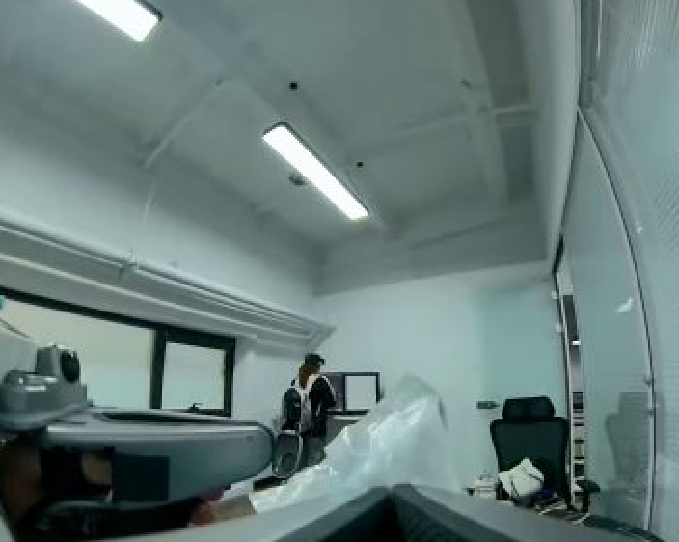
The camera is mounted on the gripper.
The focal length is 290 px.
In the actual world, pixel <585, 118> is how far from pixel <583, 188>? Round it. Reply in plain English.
About 0.4 metres.
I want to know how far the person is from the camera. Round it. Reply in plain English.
2.7 metres from the camera.
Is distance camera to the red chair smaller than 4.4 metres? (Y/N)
I can't answer that: there isn't a red chair in the photo.
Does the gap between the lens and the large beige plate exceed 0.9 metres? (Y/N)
I can't find the large beige plate in this picture.
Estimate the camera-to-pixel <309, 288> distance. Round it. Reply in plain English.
About 4.3 metres.
